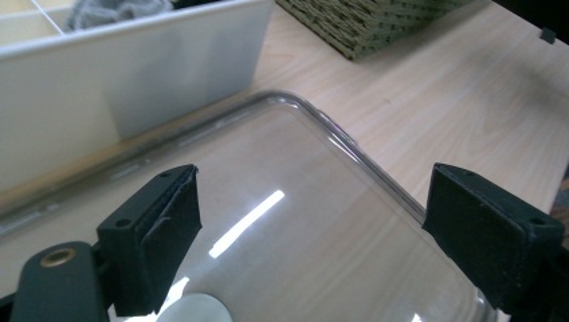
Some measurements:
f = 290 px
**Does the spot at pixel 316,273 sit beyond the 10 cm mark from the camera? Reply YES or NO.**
YES

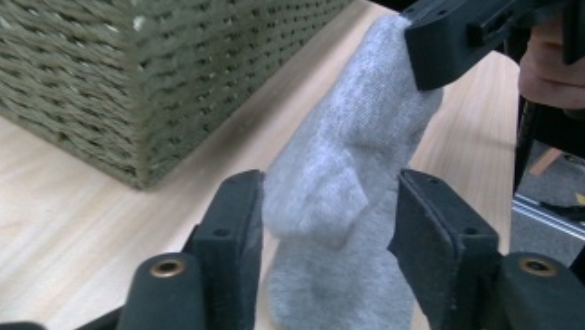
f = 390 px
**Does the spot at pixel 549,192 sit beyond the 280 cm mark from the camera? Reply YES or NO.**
NO

